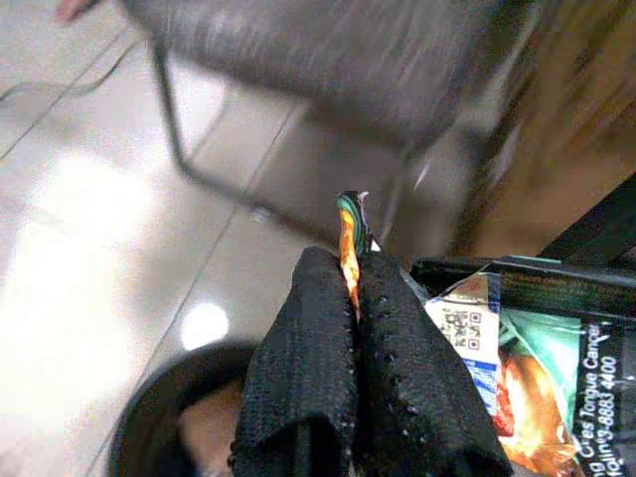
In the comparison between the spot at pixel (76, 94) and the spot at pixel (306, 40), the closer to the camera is the spot at pixel (306, 40).
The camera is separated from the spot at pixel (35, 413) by 0.654 meters.
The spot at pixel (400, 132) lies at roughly 0.418 meters from the camera.
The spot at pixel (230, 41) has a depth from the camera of 0.439 meters.
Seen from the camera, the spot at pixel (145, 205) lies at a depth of 0.847 meters.
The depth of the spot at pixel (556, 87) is 0.432 meters.
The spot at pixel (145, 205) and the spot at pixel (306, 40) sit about 0.557 meters from each other.
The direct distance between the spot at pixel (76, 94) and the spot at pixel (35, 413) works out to 0.742 meters.
